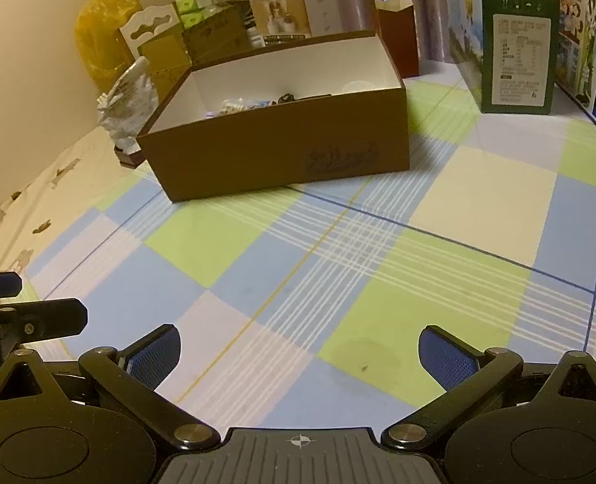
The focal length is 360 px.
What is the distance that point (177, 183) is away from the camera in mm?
487

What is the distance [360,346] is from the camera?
0.31 m

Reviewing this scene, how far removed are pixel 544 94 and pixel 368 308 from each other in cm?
44.6

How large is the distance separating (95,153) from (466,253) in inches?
62.07

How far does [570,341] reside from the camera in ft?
0.83

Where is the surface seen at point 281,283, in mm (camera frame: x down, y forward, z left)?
(43, 376, 17)

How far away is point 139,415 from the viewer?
0.200 ft

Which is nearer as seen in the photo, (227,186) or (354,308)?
(354,308)

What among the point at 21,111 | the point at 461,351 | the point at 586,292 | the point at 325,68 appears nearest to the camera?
the point at 461,351

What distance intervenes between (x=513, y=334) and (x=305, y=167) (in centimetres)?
31.1

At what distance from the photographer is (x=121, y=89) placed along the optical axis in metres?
1.15

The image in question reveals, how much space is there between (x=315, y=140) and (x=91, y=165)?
1308 millimetres

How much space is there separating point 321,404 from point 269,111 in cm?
31.0

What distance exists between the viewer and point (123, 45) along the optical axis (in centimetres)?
132.9

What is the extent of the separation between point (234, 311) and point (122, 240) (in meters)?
0.24

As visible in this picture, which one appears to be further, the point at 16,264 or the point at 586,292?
the point at 16,264

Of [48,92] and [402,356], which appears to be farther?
[48,92]

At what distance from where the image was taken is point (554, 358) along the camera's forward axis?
248 mm

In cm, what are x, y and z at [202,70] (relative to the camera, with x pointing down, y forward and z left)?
(-31.1, 59.6, 17.3)

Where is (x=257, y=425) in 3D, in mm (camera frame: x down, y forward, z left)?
(153, 276, 34)

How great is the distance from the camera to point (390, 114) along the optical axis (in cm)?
39.1

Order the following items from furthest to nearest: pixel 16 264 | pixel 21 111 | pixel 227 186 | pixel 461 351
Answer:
pixel 21 111 > pixel 16 264 > pixel 227 186 > pixel 461 351

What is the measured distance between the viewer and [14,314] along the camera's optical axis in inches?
4.83
